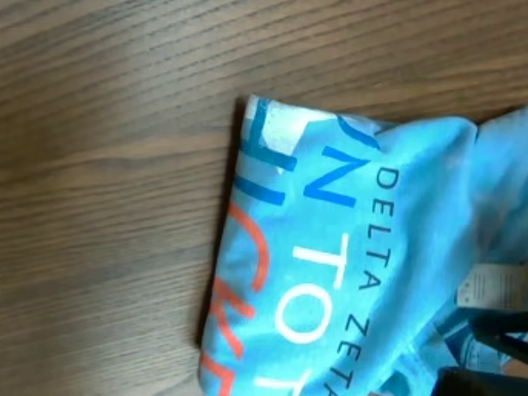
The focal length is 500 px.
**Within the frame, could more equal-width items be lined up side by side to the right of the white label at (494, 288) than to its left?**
no

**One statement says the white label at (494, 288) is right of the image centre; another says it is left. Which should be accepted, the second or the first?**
the first

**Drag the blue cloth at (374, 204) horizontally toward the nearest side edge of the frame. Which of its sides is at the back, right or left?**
left

